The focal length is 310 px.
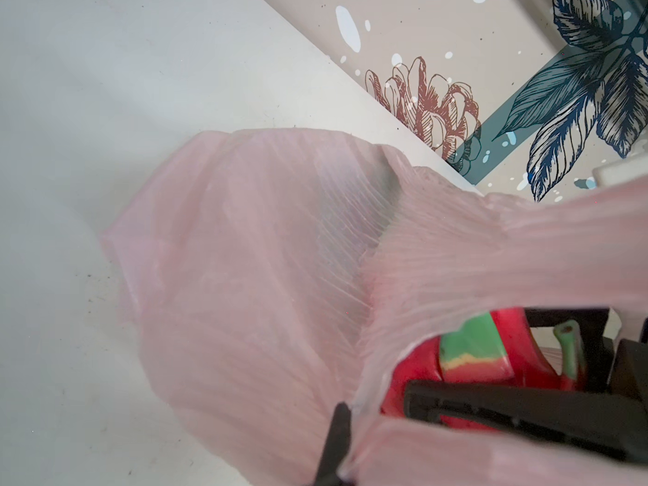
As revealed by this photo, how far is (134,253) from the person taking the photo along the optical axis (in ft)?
0.700

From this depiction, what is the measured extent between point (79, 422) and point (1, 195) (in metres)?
0.129

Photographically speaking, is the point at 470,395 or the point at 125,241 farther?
the point at 125,241

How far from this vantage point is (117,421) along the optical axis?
0.174 meters

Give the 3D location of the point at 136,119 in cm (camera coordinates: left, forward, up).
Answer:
(15.2, 26.8, 9.5)

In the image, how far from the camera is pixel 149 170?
0.252 metres

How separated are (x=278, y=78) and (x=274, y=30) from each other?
4.12 inches

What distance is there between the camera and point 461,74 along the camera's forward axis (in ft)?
1.669

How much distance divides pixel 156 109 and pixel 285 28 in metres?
0.296

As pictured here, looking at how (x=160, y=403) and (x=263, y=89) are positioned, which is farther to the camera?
(x=263, y=89)

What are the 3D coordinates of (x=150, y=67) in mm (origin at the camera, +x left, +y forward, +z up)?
(159, 304, 153)

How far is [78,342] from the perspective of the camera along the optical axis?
181 mm

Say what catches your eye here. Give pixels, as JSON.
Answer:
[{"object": "pale pink plastic bag", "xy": [243, 267]}, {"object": "red dragon fruit", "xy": [476, 348]}]

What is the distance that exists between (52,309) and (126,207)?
0.239ft

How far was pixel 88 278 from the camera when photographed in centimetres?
19.8

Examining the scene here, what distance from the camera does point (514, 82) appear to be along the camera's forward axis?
0.498m

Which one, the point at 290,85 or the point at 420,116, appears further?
the point at 420,116

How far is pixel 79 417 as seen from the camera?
0.549 ft
